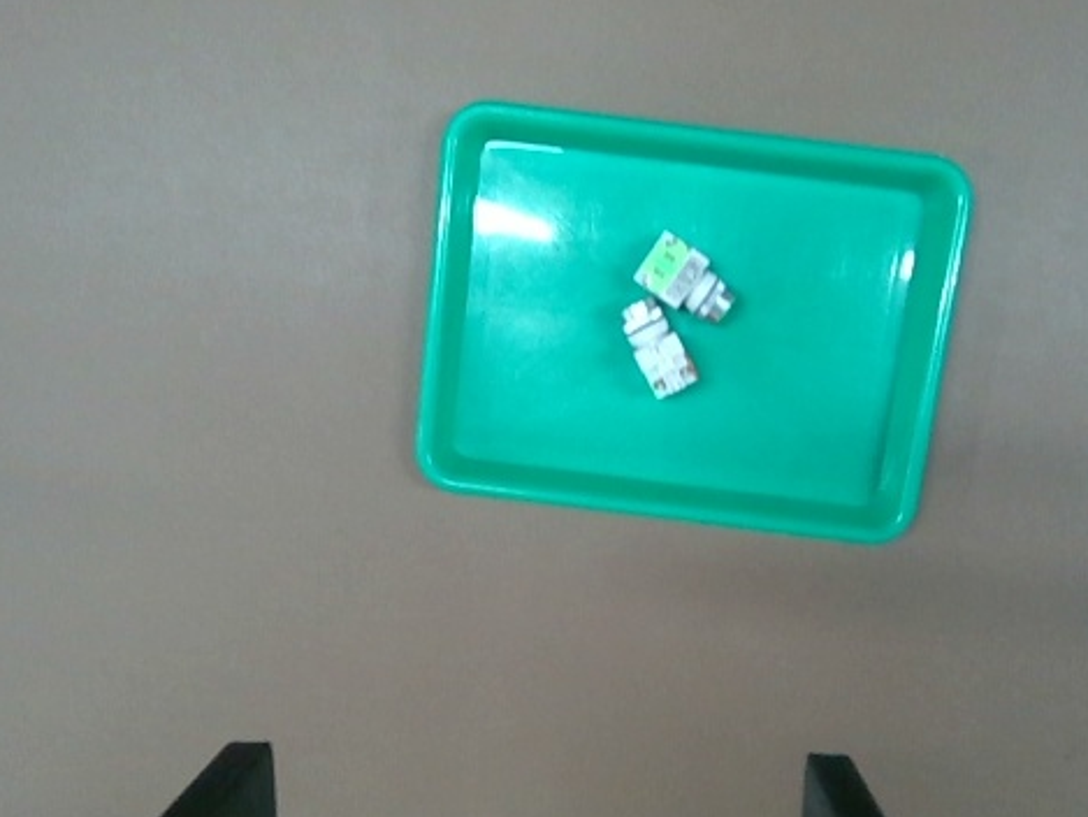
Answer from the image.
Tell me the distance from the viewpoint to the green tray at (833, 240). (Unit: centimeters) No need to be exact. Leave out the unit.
59
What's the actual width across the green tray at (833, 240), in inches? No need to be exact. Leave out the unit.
13
